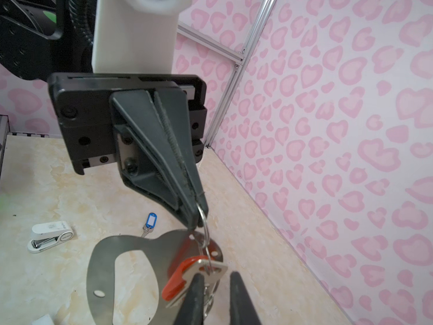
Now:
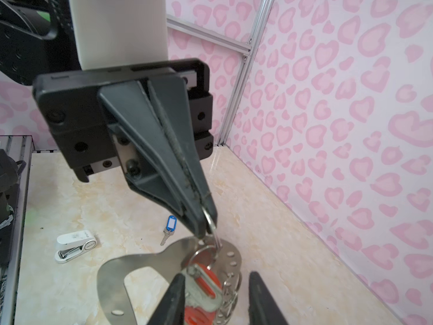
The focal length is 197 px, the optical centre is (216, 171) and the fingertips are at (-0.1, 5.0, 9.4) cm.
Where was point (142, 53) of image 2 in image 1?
[150, 65]
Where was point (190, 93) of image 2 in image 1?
[189, 106]
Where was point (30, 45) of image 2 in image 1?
[34, 42]
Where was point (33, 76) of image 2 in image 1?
[35, 71]
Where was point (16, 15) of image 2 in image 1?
[23, 14]
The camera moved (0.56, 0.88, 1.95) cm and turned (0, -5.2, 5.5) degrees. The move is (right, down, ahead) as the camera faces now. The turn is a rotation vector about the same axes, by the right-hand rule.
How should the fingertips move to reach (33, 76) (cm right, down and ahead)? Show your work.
Match in image 1: (35, 71)
Lens distortion: small
Without the rotation = (35, 71) rotated by (0, 5.2, -5.5) degrees = (58, 94)
Shift in x = 58 - 33 = 25 px
Pixels from centre = 58 - 216 = -158 px
Depth = (focal length * move right - pixels from centre * move ahead) / shift = (197 * 0.56 - (-158) * 1.95) / 25 = (110.32 - (-308.1)) / 25 = 418.42 / 25 = 16.7 cm
Right of the camera: about -15.6 cm
Down from the camera: about -7.6 cm
Offset = (right, down, depth) - fingertips = (-15.6, -7.6, 16.7) - (-0.1, 5.0, 9.4) = (-15.5, -12.6, 7.3) cm
Is that point where the fingertips would close? no
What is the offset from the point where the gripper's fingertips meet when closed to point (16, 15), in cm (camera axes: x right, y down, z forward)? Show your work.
Match in image 1: (23, 14)
Lens distortion: small
Without the rotation = (23, 14) rotated by (0, 5.2, -5.5) degrees = (43, 44)
Shift in y = 44 - 15 = 29 px
Pixels from centre = 44 - 171 = -127 px
Depth = (focal length * move down - pixels from centre * move ahead) / shift = (197 * 0.88 - (-127) * 1.95) / 29 = (173.36 - (-247.65)) / 29 = 421.01 / 29 = 14.5 cm
Right of the camera: about -14.8 cm
Down from the camera: about -10.8 cm
Offset = (right, down, depth) - fingertips = (-14.8, -10.8, 14.5) - (-0.1, 5.0, 9.4) = (-14.7, -15.8, 5.1) cm
Is that point where the fingertips would close? no
